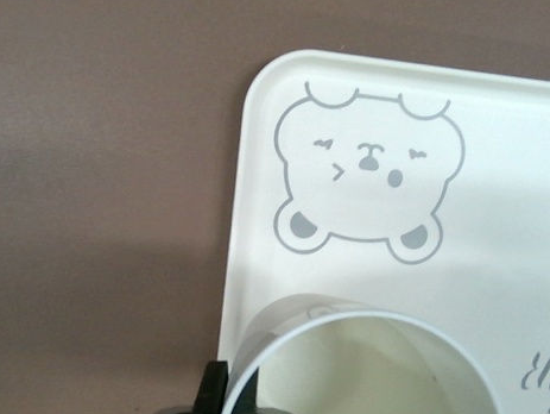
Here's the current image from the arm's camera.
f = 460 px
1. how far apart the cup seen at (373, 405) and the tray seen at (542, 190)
about 15.8 cm
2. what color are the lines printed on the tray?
grey
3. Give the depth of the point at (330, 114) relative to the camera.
about 24.6 cm
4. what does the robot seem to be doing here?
It looks like it's picking up or placing a cup at the white tray.
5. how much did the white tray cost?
can't tell from a photo
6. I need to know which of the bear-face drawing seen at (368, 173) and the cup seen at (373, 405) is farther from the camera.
the bear-face drawing
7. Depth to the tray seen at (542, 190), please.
about 26.1 cm
